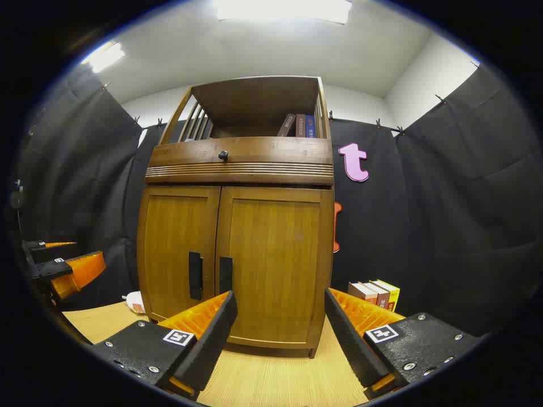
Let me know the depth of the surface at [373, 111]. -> The estimated depth of the surface at [373, 111] from the camera is 1717 millimetres.
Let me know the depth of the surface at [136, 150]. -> The estimated depth of the surface at [136, 150] from the camera is 1066 millimetres.
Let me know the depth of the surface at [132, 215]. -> The estimated depth of the surface at [132, 215] from the camera is 969 millimetres.
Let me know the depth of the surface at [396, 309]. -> The estimated depth of the surface at [396, 309] from the camera is 741 millimetres.
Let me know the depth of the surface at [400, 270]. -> The estimated depth of the surface at [400, 270] from the camera is 810 millimetres.
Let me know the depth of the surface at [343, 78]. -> The estimated depth of the surface at [343, 78] from the camera is 1691 millimetres.
